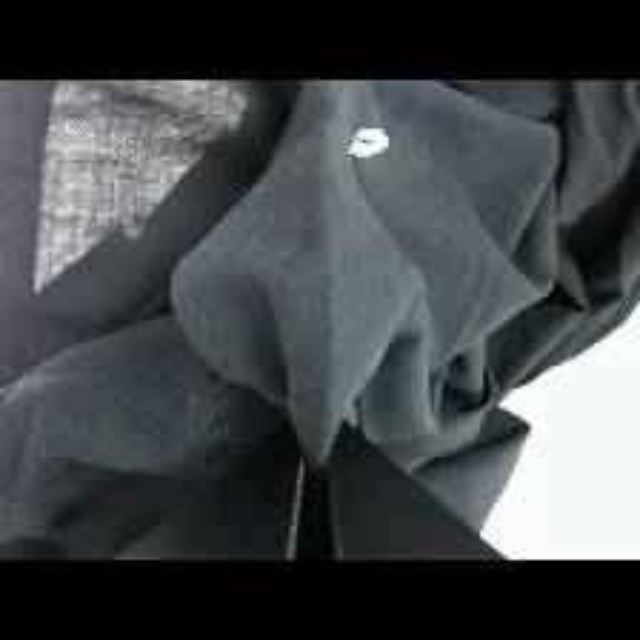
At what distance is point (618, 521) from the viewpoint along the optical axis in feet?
1.78

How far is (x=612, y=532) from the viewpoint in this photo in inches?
21.40

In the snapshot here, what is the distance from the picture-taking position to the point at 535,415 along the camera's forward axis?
0.47 meters

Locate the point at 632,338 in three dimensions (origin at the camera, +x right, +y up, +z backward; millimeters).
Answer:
(239, -5, -491)

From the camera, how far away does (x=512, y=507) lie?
1.592ft

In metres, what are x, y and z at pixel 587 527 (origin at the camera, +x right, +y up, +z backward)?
(0.222, -0.151, -0.527)

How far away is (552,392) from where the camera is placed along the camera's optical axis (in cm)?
47.0

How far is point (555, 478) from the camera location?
497 mm

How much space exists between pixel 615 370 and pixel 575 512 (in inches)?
4.46

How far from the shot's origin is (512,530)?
49.2 cm

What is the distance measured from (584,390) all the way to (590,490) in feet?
0.29

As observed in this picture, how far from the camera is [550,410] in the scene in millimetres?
474

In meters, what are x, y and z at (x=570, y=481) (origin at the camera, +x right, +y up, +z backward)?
(0.200, -0.111, -0.505)

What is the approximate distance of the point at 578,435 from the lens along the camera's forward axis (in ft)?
1.62
